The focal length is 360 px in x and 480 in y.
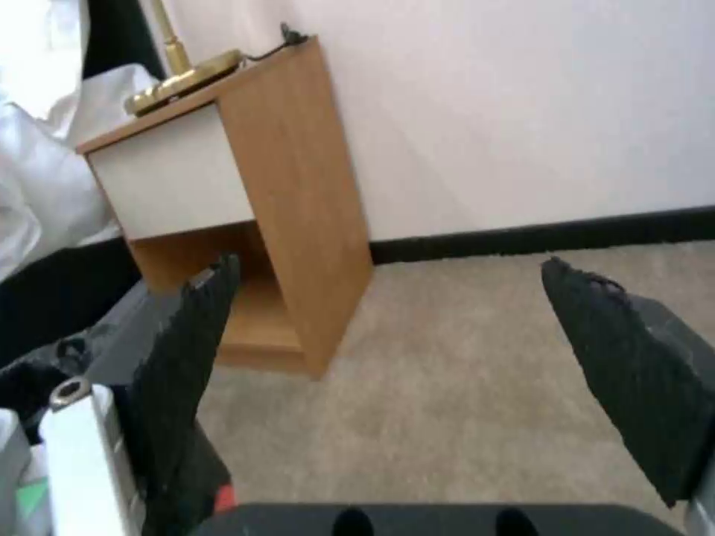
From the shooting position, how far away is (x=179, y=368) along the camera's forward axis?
83mm

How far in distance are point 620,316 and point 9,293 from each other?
34.70 inches

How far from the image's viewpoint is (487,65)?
652mm

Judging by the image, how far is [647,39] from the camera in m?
0.552

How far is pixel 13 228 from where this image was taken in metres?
0.592

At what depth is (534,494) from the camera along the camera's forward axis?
447mm

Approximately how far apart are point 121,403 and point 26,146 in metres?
0.875

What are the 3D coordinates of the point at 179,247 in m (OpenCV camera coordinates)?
(-0.430, -0.039, 0.865)

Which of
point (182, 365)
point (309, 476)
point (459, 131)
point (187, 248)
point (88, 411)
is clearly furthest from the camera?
point (187, 248)

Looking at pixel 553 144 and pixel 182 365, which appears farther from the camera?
pixel 553 144

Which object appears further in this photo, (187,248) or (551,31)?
(187,248)

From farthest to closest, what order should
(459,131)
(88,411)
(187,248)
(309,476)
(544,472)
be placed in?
(187,248) → (459,131) → (309,476) → (544,472) → (88,411)

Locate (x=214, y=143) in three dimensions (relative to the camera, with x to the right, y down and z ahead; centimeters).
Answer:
(-21.8, -14.4, 54.9)

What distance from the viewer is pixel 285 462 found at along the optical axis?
0.604 metres

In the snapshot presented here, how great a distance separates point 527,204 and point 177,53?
28.60 inches

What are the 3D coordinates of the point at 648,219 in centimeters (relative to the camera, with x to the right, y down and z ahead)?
(53.4, -6.9, 66.1)

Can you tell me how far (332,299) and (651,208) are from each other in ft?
2.010

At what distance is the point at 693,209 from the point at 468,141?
393 mm

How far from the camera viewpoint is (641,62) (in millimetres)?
567

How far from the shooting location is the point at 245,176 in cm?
56.9

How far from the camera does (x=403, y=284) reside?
849 millimetres

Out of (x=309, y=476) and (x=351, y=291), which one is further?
(x=351, y=291)

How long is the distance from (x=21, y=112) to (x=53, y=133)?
51 millimetres
